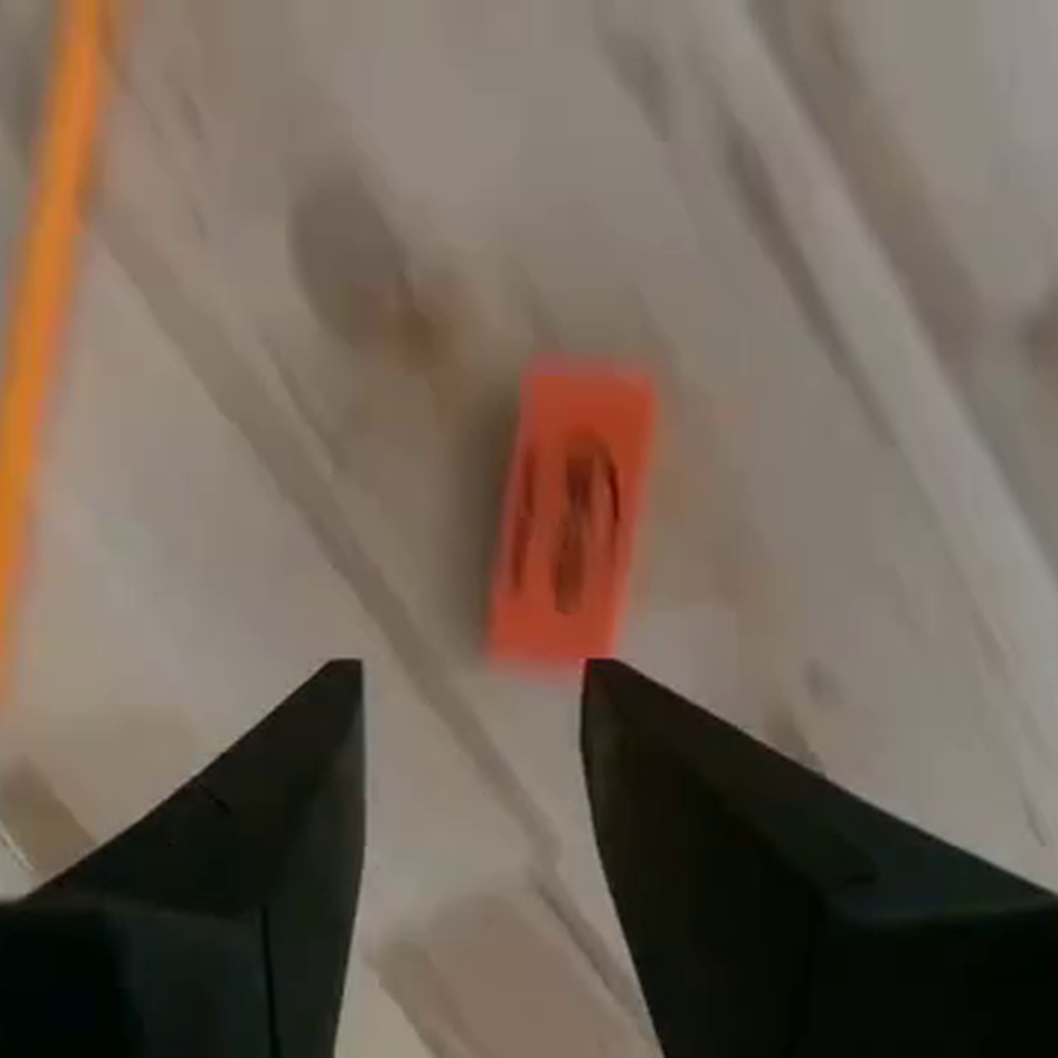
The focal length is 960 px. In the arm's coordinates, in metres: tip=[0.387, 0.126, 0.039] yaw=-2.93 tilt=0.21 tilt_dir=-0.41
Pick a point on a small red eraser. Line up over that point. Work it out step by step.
Small red eraser: at (571, 551)
Going straight down, the gripper lands at: (506, 600)
Error right in the image ~ 0.009 m
Error up in the image ~ 0.007 m
Image right, in the arm's axes = (cos(yaw), sin(yaw)) = (cos(-2.93), sin(-2.93)) = (-0.978, -0.210)
Image up, in the arm's axes = (-sin(yaw), cos(yaw)) = (0.210, -0.978)
Move = error right * image right + error up * image up = 0.009 * (-0.978, -0.210) + 0.007 * (0.210, -0.978) = (-0.007, -0.009) m
New position = tip + move = (0.387, 0.126) + (-0.007, -0.009) = (0.380, 0.117) m
Distance to move = sqrt((-0.007)**2 + (-0.009)**2) = 0.011 m
Lined up to begin with (within 0.02 m)? 0.011 < 0.02, so yes
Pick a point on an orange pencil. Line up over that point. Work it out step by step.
Orange pencil: at (30, 383)
Going straight down, the gripper lands at: (506, 600)
Error right in the image ~ -0.076 m
Error up in the image ~ 0.031 m
Image right, in the arm's axes = (cos(yaw), sin(yaw)) = (cos(-2.93), sin(-2.93)) = (-0.978, -0.210)
Image up, in the arm's axes = (-sin(yaw), cos(yaw)) = (0.210, -0.978)
Move = error right * image right + error up * image up = -0.076 * (-0.978, -0.210) + 0.031 * (0.210, -0.978) = (0.081, -0.014) m
New position = tip + move = (0.387, 0.126) + (0.081, -0.014) = (0.468, 0.112) m
Distance to move = sqrt(0.081**2 + (-0.014)**2) = 0.082 m
Lined up to begin with (within 0.02 m)? 0.082 >= 0.02, so no
